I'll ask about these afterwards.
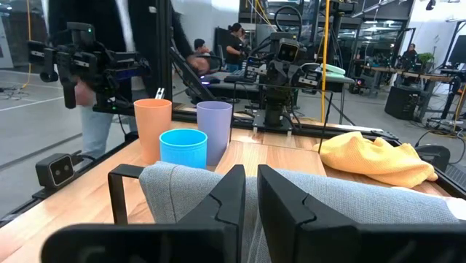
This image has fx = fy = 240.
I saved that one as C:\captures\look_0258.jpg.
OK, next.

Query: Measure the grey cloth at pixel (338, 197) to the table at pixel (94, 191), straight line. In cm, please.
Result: 39.9
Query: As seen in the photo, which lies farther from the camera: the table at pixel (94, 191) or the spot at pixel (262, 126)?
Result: spot at pixel (262, 126)
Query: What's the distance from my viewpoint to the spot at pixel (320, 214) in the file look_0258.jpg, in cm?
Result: 6.3
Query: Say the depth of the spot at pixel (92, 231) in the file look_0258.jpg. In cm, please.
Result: 3.6
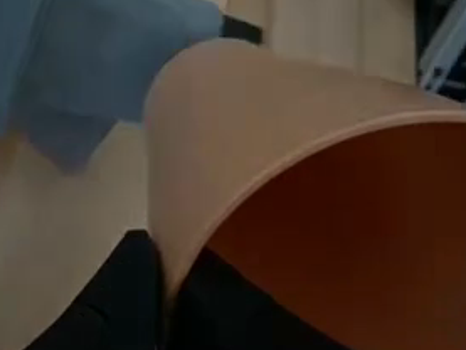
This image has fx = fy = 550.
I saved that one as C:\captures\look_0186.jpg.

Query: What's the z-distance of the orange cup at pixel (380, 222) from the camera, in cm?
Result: 15.5
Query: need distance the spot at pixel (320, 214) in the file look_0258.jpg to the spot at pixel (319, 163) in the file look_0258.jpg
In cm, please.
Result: 43.8
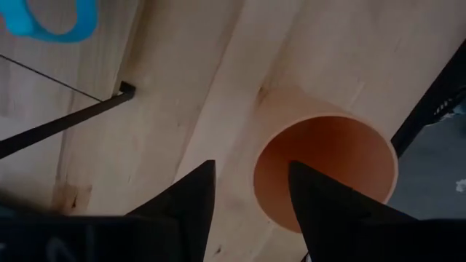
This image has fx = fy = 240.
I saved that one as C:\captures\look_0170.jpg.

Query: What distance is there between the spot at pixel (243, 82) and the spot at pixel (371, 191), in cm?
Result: 15.5
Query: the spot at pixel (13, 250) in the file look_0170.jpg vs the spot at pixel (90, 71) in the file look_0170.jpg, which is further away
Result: spot at pixel (90, 71) in the file look_0170.jpg
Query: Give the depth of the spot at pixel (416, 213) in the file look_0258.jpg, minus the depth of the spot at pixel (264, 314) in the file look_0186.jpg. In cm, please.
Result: 2.6
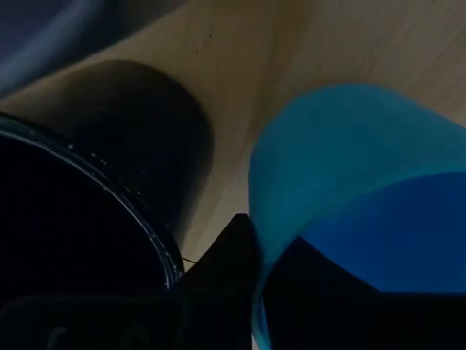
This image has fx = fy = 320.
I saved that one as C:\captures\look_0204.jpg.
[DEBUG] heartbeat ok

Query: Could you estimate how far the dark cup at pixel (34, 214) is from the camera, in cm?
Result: 13.2
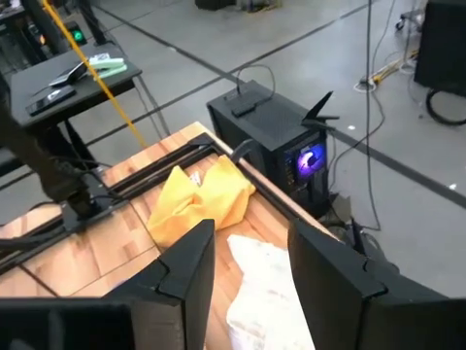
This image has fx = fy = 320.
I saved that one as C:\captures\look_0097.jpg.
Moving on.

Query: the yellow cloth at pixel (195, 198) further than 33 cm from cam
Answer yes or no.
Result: yes
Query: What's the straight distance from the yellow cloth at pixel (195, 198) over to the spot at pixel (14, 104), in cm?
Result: 87.2
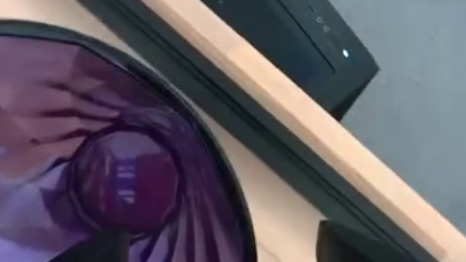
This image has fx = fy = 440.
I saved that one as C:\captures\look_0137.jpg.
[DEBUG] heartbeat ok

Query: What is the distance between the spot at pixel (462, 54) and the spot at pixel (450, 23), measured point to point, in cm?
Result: 8.2
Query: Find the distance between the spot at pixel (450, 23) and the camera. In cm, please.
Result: 115.4
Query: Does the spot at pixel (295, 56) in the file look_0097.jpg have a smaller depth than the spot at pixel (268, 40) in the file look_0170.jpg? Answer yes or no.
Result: no
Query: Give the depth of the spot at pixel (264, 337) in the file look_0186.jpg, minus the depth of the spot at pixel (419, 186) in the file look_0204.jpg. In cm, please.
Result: -7.9
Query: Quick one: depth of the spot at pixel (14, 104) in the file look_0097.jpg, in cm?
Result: 110.1
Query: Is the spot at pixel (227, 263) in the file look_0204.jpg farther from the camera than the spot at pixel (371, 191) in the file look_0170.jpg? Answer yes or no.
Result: no
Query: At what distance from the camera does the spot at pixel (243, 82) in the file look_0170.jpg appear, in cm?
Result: 24.5
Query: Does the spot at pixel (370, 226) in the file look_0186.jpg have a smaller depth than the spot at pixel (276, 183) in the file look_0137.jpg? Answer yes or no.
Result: yes
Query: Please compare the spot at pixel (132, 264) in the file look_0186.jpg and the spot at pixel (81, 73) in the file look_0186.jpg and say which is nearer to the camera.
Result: spot at pixel (132, 264) in the file look_0186.jpg
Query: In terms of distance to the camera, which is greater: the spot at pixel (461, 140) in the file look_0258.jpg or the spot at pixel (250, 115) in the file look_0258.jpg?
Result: spot at pixel (461, 140) in the file look_0258.jpg
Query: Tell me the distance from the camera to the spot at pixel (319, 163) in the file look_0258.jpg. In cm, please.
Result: 47.2
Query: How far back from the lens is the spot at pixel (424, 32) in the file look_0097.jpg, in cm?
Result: 210.3
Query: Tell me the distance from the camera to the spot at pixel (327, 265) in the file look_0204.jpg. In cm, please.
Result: 6.9
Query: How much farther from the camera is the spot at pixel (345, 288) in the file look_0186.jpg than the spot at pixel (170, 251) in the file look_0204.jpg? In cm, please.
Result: 6.2
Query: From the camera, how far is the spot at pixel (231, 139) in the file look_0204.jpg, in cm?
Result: 16.7
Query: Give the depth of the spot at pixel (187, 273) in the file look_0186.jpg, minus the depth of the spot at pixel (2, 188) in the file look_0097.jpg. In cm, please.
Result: -254.6
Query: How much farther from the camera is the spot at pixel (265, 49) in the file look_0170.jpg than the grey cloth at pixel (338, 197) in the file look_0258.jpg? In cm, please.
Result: 12.8
